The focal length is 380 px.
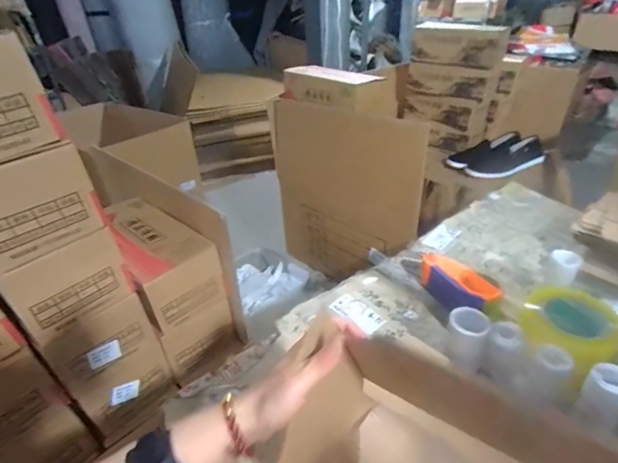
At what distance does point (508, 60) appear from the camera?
142.0 centimetres

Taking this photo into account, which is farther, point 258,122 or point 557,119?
point 258,122

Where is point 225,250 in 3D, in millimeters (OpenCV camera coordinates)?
(-137, 31, 630)

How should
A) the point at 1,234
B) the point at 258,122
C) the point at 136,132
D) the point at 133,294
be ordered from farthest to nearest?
the point at 258,122, the point at 136,132, the point at 133,294, the point at 1,234

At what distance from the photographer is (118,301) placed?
52.1 centimetres

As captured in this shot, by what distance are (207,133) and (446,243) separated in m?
2.017

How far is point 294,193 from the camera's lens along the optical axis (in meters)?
1.301

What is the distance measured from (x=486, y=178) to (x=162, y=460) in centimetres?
132.5

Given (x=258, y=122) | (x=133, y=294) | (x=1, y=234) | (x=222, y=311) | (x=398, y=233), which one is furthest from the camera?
(x=258, y=122)

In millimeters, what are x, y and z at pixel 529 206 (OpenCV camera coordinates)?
(629, -71, 1086)

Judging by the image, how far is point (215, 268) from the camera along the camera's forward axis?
0.633 m

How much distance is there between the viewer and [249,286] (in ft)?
4.077

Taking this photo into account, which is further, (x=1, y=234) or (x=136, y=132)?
(x=136, y=132)

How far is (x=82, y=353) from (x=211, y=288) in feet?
0.662

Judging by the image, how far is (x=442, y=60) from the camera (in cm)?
143.4

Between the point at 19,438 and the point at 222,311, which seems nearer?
the point at 19,438

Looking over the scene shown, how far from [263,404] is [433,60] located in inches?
57.83

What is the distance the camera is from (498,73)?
57.05 inches

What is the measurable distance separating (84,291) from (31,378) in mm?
123

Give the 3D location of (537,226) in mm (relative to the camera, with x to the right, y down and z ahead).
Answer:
(585, -13, 976)

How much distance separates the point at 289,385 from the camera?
0.302 meters

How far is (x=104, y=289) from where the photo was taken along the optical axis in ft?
1.639

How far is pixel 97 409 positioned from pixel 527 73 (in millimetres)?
1705
